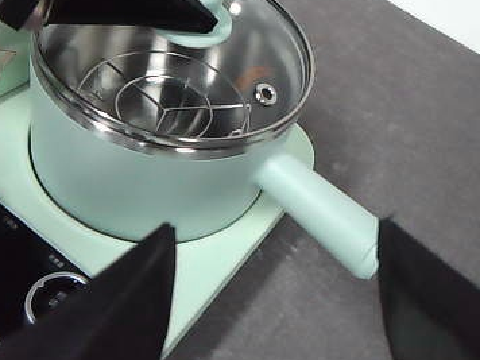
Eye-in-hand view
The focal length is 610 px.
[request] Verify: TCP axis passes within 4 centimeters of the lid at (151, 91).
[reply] nope
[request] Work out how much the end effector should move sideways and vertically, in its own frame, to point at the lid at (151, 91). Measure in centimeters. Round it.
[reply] left: 8 centimeters, down: 6 centimeters
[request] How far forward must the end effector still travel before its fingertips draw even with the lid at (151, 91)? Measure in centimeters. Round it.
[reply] 26 centimeters
